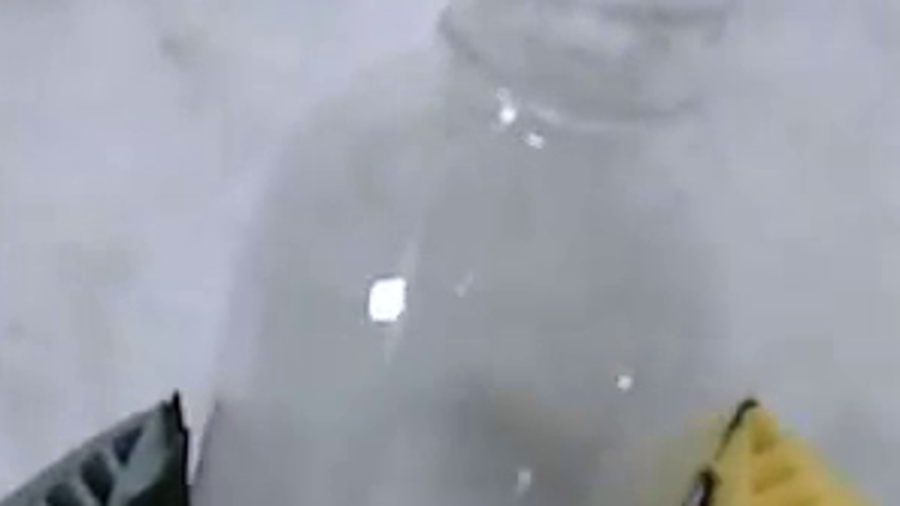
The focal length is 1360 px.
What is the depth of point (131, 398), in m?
0.166
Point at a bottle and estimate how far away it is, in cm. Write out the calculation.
Location: (471, 331)
Opposite edges: (219, 384), (644, 484)
Span in the image = √((644 - 219)² + (484 - 384)²) = 437 px
Real span ≈ 4.7 cm
Distance from the camera = focal length · real span / span in the image = 1360 · 4.7 / 437 = 14.6 cm
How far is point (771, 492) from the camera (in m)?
0.115
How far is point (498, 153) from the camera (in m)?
0.131
